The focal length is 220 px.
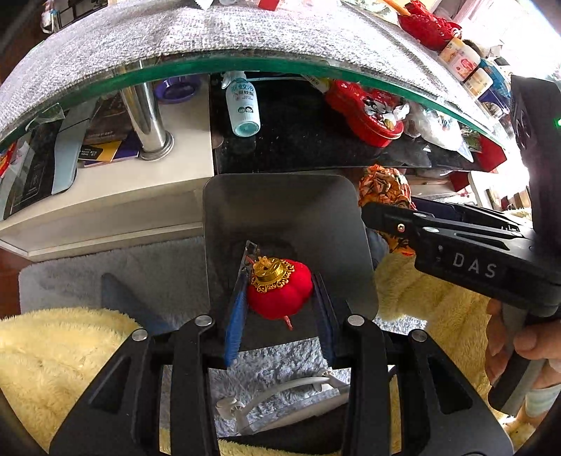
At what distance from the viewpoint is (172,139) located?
0.245 m

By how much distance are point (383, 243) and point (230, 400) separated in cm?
53.2

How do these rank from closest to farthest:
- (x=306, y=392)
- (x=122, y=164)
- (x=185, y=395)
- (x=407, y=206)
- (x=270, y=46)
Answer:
(x=185, y=395)
(x=270, y=46)
(x=407, y=206)
(x=122, y=164)
(x=306, y=392)

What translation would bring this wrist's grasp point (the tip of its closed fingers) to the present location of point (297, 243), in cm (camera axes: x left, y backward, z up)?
(-1.8, -10.8, 1.5)

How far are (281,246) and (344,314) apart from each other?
15.5cm

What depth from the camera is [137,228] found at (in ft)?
1.070

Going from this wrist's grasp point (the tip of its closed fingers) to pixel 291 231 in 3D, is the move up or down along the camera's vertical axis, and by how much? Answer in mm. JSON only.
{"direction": "up", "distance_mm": 29}

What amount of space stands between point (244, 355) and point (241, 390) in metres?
0.088

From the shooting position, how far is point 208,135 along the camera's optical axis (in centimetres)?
26.3

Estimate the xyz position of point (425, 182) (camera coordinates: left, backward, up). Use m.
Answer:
(-0.477, -0.591, 0.144)

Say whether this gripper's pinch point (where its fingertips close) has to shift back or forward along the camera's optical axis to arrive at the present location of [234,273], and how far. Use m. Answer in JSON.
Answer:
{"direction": "forward", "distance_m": 0.081}

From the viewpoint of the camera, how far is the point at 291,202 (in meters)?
0.251

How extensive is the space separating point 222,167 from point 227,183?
0.120 ft

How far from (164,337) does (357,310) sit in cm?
21.6

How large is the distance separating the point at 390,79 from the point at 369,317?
0.822 ft

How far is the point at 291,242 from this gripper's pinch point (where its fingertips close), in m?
0.108

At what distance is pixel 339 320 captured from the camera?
0.078 meters

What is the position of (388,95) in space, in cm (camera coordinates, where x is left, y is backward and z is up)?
(-22.2, -34.8, 26.9)

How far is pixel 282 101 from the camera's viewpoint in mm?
330

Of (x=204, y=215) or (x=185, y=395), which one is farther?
(x=204, y=215)

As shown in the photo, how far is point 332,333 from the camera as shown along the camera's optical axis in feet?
0.237

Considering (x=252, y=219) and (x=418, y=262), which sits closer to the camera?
(x=418, y=262)

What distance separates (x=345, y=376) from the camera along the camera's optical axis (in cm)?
39.7

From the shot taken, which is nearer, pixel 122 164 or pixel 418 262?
pixel 418 262

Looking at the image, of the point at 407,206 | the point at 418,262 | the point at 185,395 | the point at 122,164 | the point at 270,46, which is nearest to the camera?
the point at 185,395

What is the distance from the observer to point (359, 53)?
0.133 meters

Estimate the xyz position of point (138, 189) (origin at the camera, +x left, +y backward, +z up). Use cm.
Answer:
(17.3, -21.8, 4.4)
